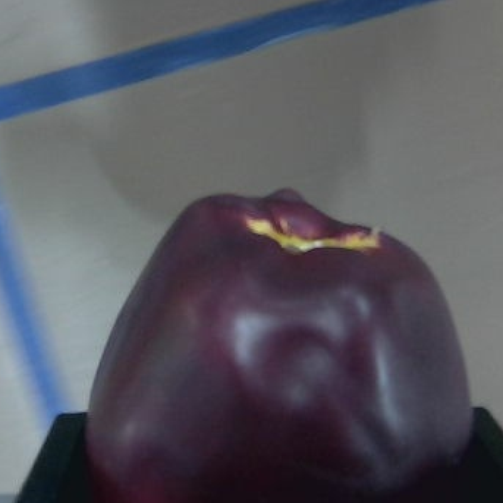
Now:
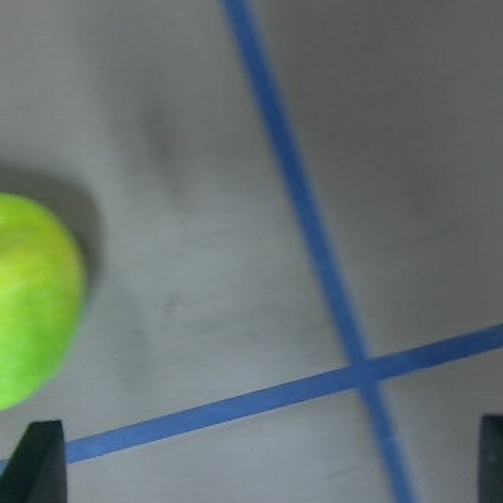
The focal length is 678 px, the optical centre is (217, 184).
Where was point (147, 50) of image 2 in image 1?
out of view
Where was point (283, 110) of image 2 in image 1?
out of view
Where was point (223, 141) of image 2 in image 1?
out of view
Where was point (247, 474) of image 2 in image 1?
out of view
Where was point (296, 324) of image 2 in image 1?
out of view
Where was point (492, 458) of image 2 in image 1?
on the gripper
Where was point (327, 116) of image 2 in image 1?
out of view
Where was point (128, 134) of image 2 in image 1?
out of view
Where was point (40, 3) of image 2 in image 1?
out of view
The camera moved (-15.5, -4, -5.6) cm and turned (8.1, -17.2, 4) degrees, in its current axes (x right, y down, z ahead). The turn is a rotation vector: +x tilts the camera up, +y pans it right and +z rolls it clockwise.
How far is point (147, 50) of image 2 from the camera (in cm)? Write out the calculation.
Match in image 1: out of view, so can't triangulate
Depth by eye: about 27.4 cm
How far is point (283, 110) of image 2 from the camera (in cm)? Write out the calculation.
Match in image 1: out of view, so can't triangulate
Depth by eye: about 27.5 cm
